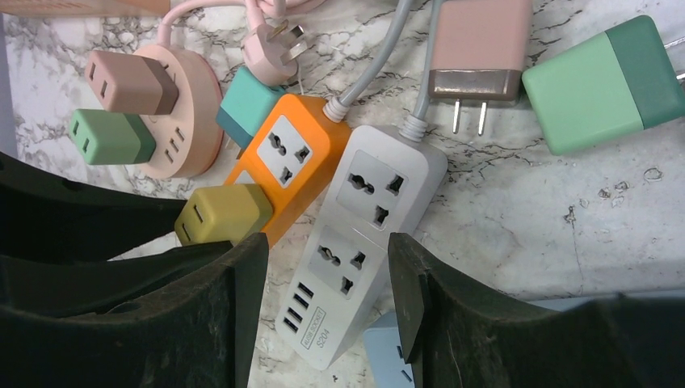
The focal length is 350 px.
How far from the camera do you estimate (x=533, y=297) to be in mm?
183

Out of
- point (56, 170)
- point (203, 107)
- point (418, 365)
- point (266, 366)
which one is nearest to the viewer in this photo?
point (418, 365)

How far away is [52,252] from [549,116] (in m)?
0.242

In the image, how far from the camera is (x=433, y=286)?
8.9 cm

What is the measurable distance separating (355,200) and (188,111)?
0.154 metres

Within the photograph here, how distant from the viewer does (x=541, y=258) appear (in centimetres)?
17.8

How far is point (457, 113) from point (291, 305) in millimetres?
157

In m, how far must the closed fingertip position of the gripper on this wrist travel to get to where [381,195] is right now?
0.049

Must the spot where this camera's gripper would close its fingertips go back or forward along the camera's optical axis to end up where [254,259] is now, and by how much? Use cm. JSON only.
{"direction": "back", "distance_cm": 2.7}

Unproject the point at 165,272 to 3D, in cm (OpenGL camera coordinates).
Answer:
(-8.8, -3.8, -17.2)

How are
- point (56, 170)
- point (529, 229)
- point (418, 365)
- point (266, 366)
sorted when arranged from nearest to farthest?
point (418, 365) → point (529, 229) → point (266, 366) → point (56, 170)

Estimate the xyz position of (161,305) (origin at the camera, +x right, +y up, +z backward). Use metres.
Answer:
(-0.040, -0.023, -0.075)

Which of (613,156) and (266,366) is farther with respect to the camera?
(266,366)

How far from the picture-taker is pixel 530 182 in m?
0.176

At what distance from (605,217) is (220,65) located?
274 millimetres

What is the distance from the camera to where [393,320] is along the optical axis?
0.679ft

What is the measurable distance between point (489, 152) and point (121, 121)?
0.894ft

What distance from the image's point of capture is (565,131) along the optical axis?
0.470 ft

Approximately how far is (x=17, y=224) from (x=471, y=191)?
21.6 centimetres

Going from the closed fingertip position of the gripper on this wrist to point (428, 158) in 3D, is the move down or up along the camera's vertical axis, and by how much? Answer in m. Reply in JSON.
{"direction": "up", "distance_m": 0.037}

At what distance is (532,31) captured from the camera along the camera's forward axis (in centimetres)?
16.6

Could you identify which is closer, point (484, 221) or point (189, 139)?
point (484, 221)

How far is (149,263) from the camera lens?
0.551 ft

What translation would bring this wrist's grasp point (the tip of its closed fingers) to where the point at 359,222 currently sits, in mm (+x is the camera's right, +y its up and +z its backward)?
(15, 4, -46)

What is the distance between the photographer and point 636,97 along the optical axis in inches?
5.12

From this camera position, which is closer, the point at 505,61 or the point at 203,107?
the point at 505,61

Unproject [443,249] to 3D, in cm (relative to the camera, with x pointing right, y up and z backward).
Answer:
(5.7, -3.1, -20.5)
